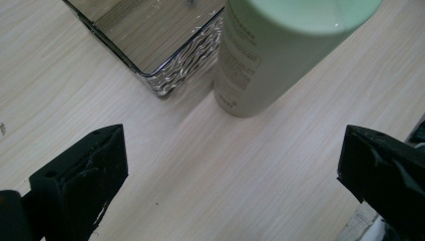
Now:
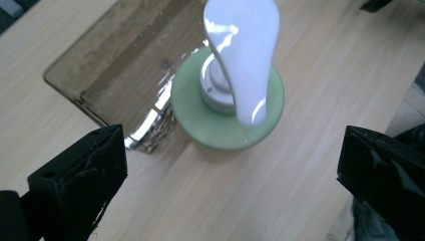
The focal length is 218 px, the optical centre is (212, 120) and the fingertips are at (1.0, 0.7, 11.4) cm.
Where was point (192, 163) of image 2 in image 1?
[212, 113]
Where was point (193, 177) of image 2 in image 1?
[211, 129]
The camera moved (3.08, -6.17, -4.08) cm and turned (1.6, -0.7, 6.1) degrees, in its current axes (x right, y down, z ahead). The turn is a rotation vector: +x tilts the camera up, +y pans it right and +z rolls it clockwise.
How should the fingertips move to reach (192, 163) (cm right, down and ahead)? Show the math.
In image 1: (212, 113)
Lens distortion: small
Without the rotation = (212, 113) rotated by (-1.6, 0.7, -6.1) degrees = (214, 119)
Parallax in y = 119 − 163 = -44 px
Pixels from centre = 119 − 120 = -1 px
Depth = (focal length × move down − pixels from centre × move ahead) / parallax = (218 × (-6.17) − (-1) × (-4.08)) / (-44) = (-1345.06 − 4.08) / (-44) = -1349.14 / (-44) = 30.7 cm
Right of the camera = (x − centre x) × depth / focal length = (192 − 212) × 30.7 / 218 = -2.8 cm
Down from the camera = (y − centre y) × depth / focal length = (163 − 120) × 30.7 / 218 = 6.1 cm
Offset = (right, down, depth) − fingertips = (-2.8, 6.1, 30.7) − (1.0, 0.7, 11.4) = (-3.8, 5.4, 19.3) cm
Would the fingertips close on that exact spot? no
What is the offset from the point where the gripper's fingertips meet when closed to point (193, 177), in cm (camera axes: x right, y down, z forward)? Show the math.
In image 1: (211, 129)
Lens distortion: small
Without the rotation = (211, 129) rotated by (-1.6, 0.7, -6.1) degrees = (215, 135)
Parallax in y = 135 − 177 = -42 px
Pixels from centre = 135 − 120 = 15 px
Depth = (focal length × move down − pixels from centre × move ahead) / parallax = (218 × (-6.17) − 15 × (-4.08)) / (-42) = (-1345.06 − (-61.2)) / (-42) = -1283.86 / (-42) = 30.6 cm
Right of the camera = (x − centre x) × depth / focal length = (193 − 212) × 30.6 / 218 = -2.7 cm
Down from the camera = (y − centre y) × depth / focal length = (177 − 120) × 30.6 / 218 = 8.0 cm
Offset = (right, down, depth) − fingertips = (-2.7, 8.0, 30.6) − (1.0, 0.7, 11.4) = (-3.7, 7.3, 19.2) cm
Would the fingertips close on that exact spot? no
